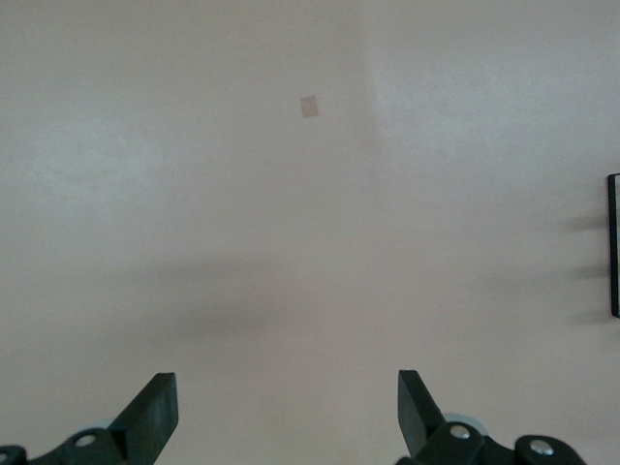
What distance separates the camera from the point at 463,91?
0.550 m

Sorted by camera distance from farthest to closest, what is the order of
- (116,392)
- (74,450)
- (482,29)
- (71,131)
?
(116,392) → (71,131) → (482,29) → (74,450)

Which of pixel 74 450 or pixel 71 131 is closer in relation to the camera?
pixel 74 450

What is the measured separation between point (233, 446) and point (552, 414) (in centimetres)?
53.7

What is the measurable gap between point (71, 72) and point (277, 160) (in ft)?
1.123

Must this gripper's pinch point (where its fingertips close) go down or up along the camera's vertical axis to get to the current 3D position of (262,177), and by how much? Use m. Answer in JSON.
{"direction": "up", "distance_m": 0.153}

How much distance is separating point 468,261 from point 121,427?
1.834 feet

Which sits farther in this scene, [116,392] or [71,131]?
[116,392]

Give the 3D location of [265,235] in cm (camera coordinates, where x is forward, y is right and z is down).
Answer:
(59.2, -7.4, -0.1)

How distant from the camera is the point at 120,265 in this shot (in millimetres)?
608

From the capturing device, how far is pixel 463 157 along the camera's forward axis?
56.3cm

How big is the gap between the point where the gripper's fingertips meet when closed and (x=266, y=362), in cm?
48.4

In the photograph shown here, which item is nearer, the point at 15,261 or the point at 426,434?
the point at 426,434

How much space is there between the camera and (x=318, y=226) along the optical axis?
0.586 metres

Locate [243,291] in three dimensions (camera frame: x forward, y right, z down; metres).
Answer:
(0.606, -0.112, 0.088)

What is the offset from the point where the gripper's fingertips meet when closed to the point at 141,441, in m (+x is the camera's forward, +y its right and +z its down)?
(-0.045, -0.045, 0.004)

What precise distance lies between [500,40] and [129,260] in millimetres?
657

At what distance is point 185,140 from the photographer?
576mm

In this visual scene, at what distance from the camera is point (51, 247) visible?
0.608 meters

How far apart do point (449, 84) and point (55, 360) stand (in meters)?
0.780

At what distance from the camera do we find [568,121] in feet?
1.803

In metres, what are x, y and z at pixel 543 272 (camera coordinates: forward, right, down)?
(0.582, 0.361, 0.056)

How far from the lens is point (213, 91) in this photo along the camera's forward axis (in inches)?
22.19

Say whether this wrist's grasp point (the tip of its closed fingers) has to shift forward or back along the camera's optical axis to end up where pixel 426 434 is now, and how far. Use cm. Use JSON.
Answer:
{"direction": "back", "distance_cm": 5.1}

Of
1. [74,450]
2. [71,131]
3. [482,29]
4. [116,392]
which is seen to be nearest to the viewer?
[74,450]

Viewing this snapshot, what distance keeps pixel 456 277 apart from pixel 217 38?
515 millimetres

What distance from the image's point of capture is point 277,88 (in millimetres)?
560
